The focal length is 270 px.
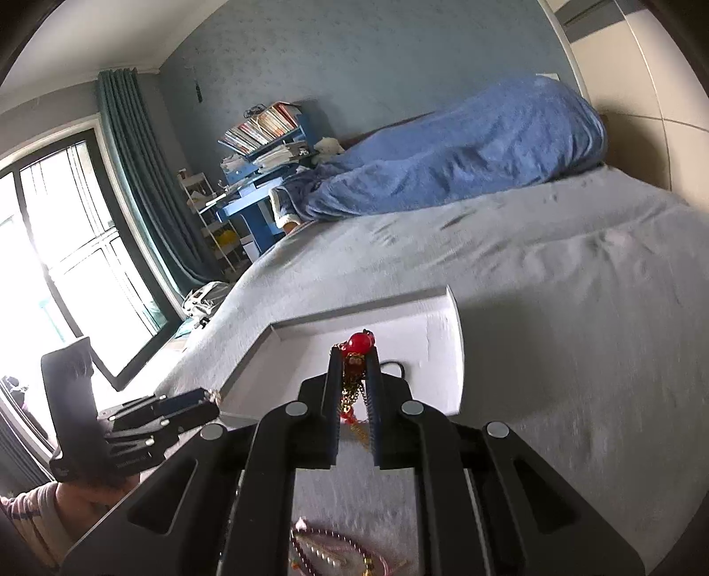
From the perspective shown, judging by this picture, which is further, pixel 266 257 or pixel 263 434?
pixel 266 257

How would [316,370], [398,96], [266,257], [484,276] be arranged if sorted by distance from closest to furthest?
[316,370]
[484,276]
[266,257]
[398,96]

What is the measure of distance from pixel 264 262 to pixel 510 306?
0.73 metres

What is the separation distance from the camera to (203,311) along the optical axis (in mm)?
1550

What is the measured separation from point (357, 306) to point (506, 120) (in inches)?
35.76

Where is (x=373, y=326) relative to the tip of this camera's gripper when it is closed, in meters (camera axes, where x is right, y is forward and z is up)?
(0.030, 0.250, -0.014)

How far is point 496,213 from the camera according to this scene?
579mm

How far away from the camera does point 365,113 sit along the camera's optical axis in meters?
1.51

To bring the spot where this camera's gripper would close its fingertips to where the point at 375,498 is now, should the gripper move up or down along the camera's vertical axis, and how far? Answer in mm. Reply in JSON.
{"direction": "down", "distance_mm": 129}

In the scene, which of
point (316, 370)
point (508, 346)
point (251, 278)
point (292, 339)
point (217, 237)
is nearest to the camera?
point (508, 346)

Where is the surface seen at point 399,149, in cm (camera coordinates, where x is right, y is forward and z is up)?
(20.9, 105.4, 61.3)

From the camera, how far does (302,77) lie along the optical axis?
1.45 meters

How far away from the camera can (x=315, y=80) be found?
1.44m

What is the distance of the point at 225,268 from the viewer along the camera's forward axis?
214.1 centimetres

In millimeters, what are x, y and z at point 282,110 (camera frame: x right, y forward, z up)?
(-449, 1470, 1183)

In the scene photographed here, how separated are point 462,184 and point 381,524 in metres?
0.94

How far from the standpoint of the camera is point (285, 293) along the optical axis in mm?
634

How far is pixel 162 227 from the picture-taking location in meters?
1.65

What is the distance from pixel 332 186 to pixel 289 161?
39.3cm

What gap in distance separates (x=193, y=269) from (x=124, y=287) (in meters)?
0.63

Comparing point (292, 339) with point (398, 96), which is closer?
point (292, 339)

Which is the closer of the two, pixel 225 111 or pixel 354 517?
pixel 354 517

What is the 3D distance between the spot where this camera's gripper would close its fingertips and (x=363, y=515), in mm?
143

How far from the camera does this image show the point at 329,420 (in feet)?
0.25

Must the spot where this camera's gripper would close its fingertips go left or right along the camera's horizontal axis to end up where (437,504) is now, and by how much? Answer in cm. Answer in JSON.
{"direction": "right", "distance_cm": 1.8}

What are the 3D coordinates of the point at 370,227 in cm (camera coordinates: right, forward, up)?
(6.1, 85.5, 20.1)
